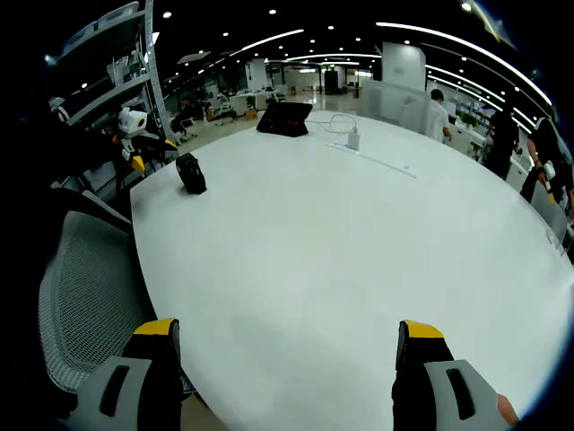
From the lens, the point at (x=345, y=371) is about 145 mm away.
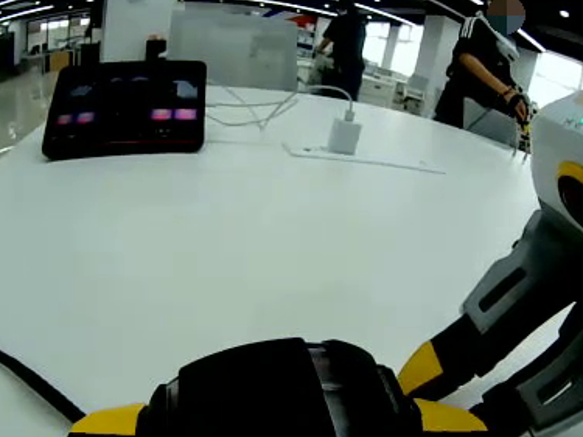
From the lens, the point at (x=392, y=125) is about 880 mm away.
